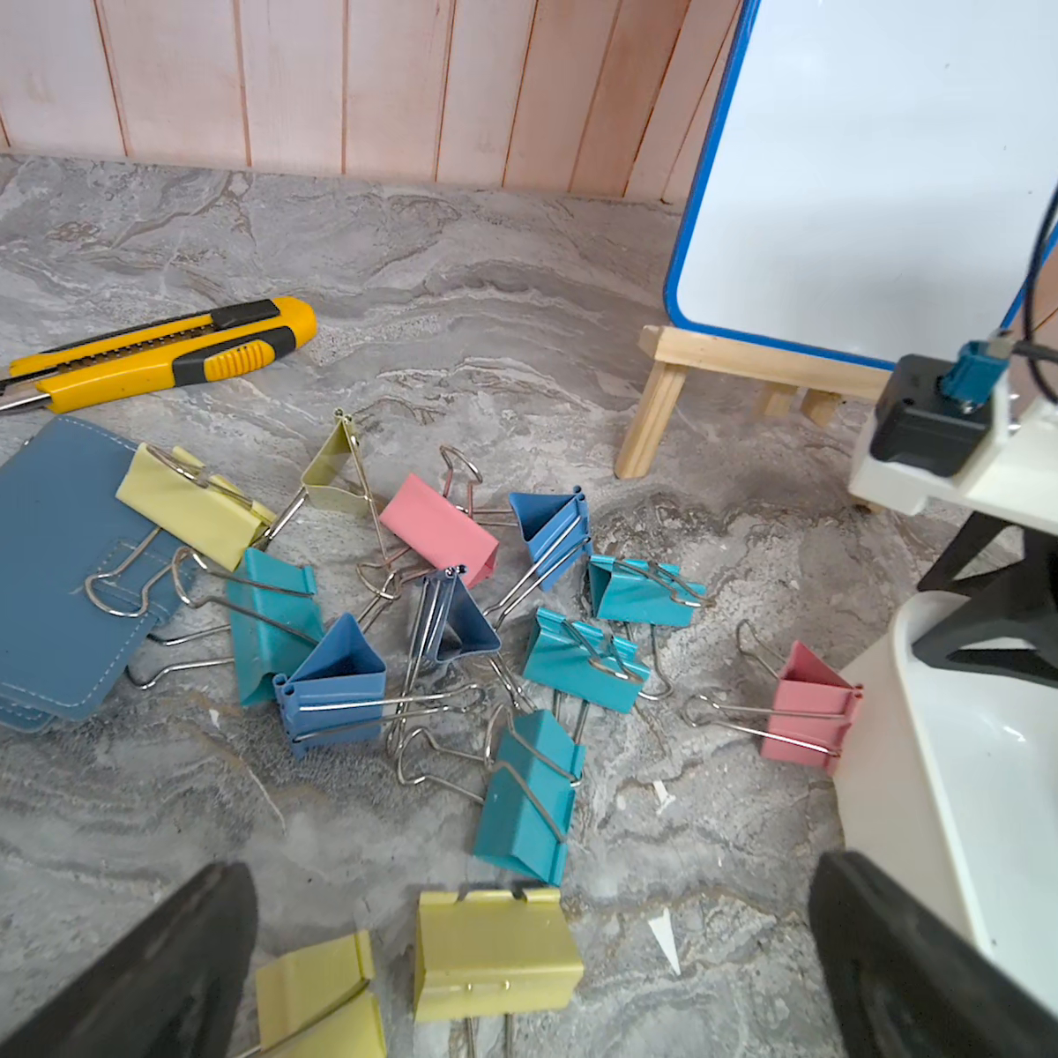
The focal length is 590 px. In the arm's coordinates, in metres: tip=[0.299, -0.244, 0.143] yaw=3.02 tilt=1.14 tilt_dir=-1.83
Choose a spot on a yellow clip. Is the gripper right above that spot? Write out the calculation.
Yellow clip: pixel (498, 960)
Where the gripper would land: (430, 946)
Gap right in the picture ≈ 0.022 m
Gap up in the picture ≈ -0.003 m
Picture right, in the arm's axes = (cos(yaw), sin(yaw)) = (cos(3.02), sin(3.02)) = (-0.993, 0.121)
Picture up, in the arm's axes = (-sin(yaw), cos(yaw)) = (-0.121, -0.993)
Move = gap right × picture right + gap up × picture up = 0.022 × (-0.993, 0.121) + (-0.003) × (-0.121, -0.993) = (-0.021, 0.006) m
New position = tip + move = (0.299, -0.244) + (-0.021, 0.006) = (0.278, -0.238) m
Distance to move = √((-0.021)² + 0.006²) = 0.022 m
Lined up (within 0.02 m)? 0.022 ≥ 0.02, so no
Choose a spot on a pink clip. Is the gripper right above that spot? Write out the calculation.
Pink clip: pixel (451, 541)
Where the gripper would land: (430, 946)
Gap right in the picture ≈ -0.006 m (measured in the arm's xy plane; from this camera angle, the point appears right of the landing spot)
Gap up in the picture ≈ 0.137 m
Picture right, in the arm's axes = (cos(yaw), sin(yaw)) = (cos(3.02), sin(3.02)) = (-0.993, 0.121)
Picture up, in the arm's axes = (-sin(yaw), cos(yaw)) = (-0.121, -0.993)
Move = gap right × picture right + gap up × picture up = -0.006 × (-0.993, 0.121) + 0.137 × (-0.121, -0.993) = (-0.011, -0.137) m
New position = tip + move = (0.299, -0.244) + (-0.011, -0.137) = (0.288, -0.381) m
Distance to move = √((-0.011)² + (-0.137)²) = 0.137 m
Lined up (within 0.02 m)? 0.137 ≥ 0.02, so no
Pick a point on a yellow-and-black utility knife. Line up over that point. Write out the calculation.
Yellow-and-black utility knife: pixel (204, 346)
Where the gripper would land: (430, 946)
Gap right in the picture ≈ -0.130 m
Gap up in the picture ≈ 0.224 m
Picture right, in the arm's axes = (cos(yaw), sin(yaw)) = (cos(3.02), sin(3.02)) = (-0.993, 0.121)
Picture up, in the arm's axes = (-sin(yaw), cos(yaw)) = (-0.121, -0.993)
Move = gap right × picture right + gap up × picture up = -0.130 × (-0.993, 0.121) + 0.224 × (-0.121, -0.993) = (0.102, -0.238) m
New position = tip + move = (0.299, -0.244) + (0.102, -0.238) = (0.401, -0.482) m
Distance to move = √(0.102² + (-0.238)²) = 0.259 m
Lined up before moving (within 0.02 m)? 0.259 ≥ 0.02, so no
